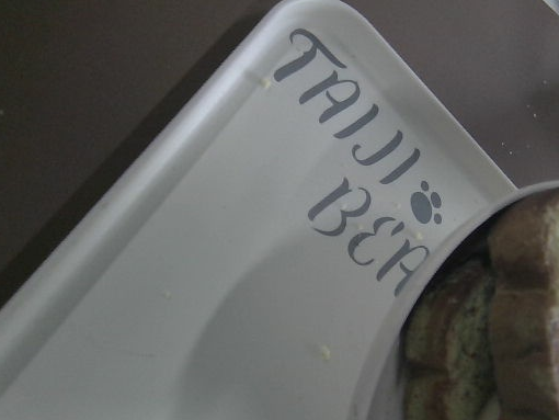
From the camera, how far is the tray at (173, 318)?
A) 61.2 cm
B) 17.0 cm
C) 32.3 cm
B) 17.0 cm
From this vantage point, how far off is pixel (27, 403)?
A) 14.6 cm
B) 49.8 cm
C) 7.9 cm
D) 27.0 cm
A) 14.6 cm
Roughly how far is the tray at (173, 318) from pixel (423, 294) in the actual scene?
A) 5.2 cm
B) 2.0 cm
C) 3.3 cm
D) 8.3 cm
D) 8.3 cm
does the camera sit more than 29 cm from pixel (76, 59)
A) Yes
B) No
B) No
